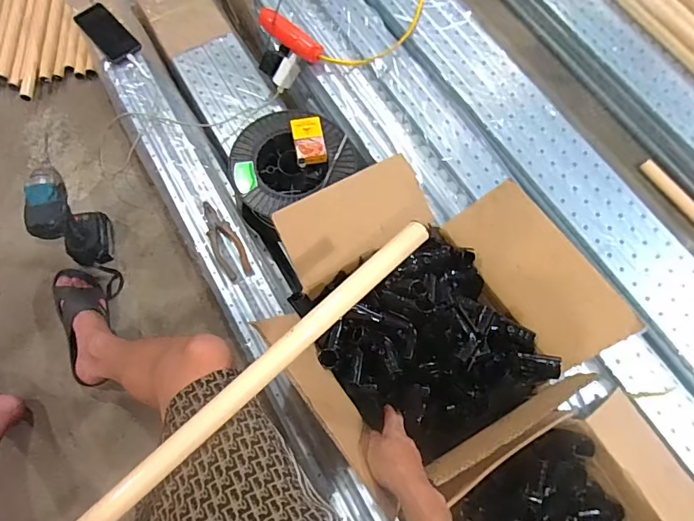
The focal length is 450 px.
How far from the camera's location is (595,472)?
0.759 m

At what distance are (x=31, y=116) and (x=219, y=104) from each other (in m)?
0.502

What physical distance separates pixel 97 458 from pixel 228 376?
1.791 ft

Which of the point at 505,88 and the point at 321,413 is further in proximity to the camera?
the point at 505,88

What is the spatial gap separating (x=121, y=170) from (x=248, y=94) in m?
0.353

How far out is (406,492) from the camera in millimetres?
494

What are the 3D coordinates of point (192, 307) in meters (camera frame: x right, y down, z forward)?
(-0.338, 0.102, 0.934)

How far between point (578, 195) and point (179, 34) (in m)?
0.992

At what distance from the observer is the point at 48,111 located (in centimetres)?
108.1

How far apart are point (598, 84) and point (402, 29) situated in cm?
49.3

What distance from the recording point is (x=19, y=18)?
1100mm

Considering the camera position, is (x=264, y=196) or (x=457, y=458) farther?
(x=264, y=196)

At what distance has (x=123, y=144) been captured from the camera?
1.054m

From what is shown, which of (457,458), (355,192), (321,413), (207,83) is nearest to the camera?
(321,413)

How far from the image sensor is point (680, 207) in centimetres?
111.1

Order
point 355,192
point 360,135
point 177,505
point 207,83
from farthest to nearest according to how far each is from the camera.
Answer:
point 207,83, point 360,135, point 355,192, point 177,505

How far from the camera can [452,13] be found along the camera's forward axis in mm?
1163

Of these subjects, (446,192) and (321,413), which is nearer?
(321,413)

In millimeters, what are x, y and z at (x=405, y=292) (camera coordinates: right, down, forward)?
(89, 52, 712)

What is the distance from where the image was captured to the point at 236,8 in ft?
3.714

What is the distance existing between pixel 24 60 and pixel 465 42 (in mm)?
1106

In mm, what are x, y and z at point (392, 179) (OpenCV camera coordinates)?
(73, -135, 776)

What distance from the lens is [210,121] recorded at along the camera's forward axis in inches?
39.80
